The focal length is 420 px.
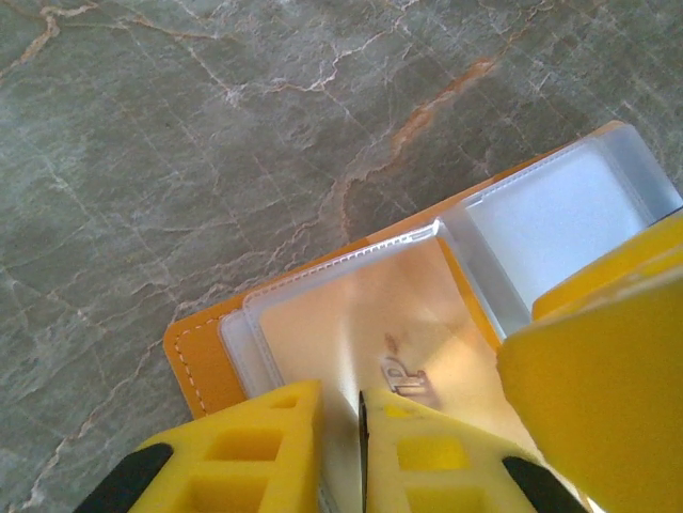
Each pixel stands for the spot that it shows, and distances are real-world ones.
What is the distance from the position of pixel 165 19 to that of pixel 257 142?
47 millimetres

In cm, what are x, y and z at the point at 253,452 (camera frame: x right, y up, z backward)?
(-1.4, -3.4, -7.2)

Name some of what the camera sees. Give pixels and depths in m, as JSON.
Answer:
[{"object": "gold-orange credit card", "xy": [374, 310], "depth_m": 0.106}]

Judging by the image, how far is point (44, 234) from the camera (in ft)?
0.334

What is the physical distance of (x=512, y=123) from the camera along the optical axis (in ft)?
0.454

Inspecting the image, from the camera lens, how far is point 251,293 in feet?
0.352

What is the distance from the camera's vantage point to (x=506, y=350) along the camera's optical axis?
6.0 cm

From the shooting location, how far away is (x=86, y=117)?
0.111 m

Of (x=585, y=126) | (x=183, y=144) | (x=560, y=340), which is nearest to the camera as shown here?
(x=560, y=340)

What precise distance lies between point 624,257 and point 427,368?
0.161 ft

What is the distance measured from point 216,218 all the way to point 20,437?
65 millimetres

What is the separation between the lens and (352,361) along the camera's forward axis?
0.335ft

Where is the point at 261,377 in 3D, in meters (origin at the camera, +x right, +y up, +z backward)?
(-0.018, -0.029, -0.100)

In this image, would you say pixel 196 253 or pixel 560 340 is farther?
pixel 196 253

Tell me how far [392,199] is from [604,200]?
67 millimetres

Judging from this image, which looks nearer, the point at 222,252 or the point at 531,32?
the point at 222,252

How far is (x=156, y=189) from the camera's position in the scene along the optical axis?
0.361 ft

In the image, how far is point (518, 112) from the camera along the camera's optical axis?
0.140m
